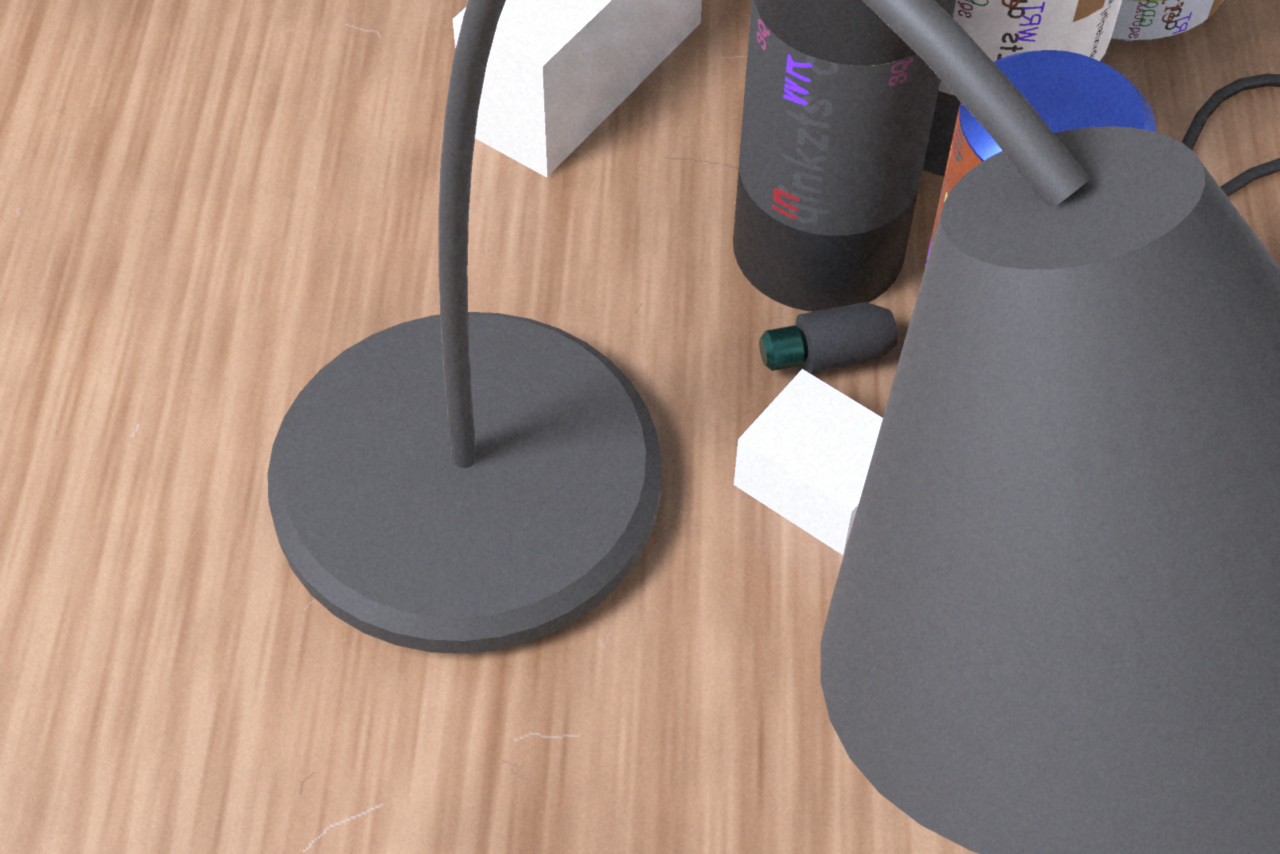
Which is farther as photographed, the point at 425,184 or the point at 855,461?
the point at 425,184

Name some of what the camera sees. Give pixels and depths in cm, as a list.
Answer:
- block [810, 458]: 56.8 cm

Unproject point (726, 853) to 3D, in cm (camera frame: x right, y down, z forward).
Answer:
(2.4, 11.9, 52.3)

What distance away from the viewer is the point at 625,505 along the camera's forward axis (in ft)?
1.86

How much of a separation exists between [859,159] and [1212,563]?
12.15 inches

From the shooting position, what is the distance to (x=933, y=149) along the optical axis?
66.0 centimetres

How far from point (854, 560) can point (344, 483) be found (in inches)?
10.72

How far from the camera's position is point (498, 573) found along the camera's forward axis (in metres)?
0.55

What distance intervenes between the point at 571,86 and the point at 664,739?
0.23 m

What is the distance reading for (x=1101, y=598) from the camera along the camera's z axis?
284 mm

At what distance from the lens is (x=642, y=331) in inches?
24.68

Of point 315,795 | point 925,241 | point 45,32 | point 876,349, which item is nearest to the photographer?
point 315,795

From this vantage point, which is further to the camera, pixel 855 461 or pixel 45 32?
pixel 45 32

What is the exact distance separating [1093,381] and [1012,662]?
0.05m

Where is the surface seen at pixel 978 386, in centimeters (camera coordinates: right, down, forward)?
(5.2, -0.6, 28.5)

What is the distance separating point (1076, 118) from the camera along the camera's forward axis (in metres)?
0.50

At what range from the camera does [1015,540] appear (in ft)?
0.94

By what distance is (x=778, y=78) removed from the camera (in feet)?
1.82
